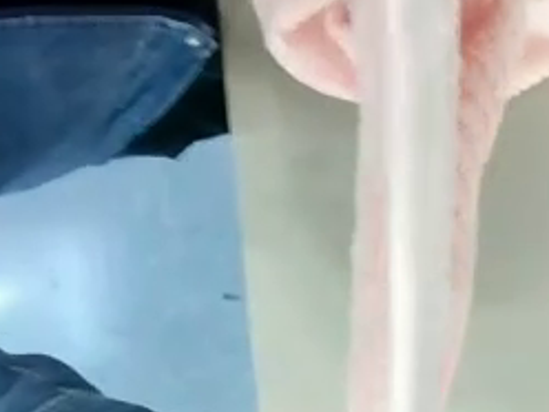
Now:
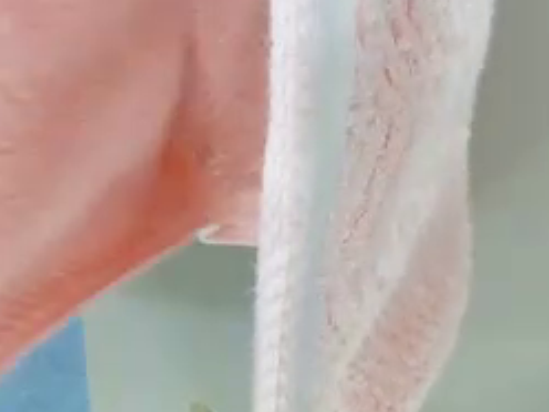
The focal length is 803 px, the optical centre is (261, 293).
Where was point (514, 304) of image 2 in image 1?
out of view
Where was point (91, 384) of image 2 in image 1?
[256, 351]
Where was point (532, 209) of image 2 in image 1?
out of view
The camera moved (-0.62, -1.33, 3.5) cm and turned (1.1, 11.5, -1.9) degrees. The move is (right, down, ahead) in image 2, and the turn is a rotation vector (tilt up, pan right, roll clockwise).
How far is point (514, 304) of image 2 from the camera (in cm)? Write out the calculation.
Same point in image 1: out of view, so can't triangulate
Depth ≈ 47.7 cm
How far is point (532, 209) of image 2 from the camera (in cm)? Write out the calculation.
Same point in image 1: out of view, so can't triangulate
Depth ≈ 45.5 cm
